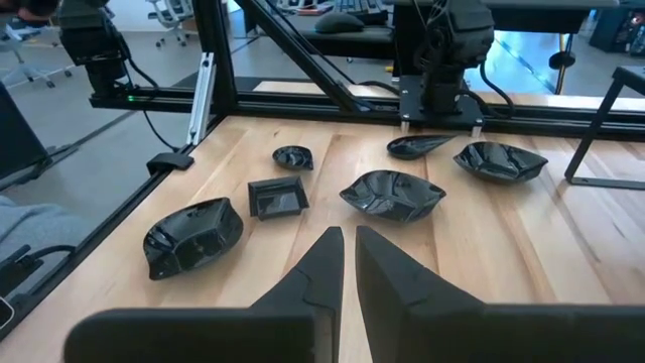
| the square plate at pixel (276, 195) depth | 37.0 cm. |
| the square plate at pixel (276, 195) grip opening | 6.1 cm. |
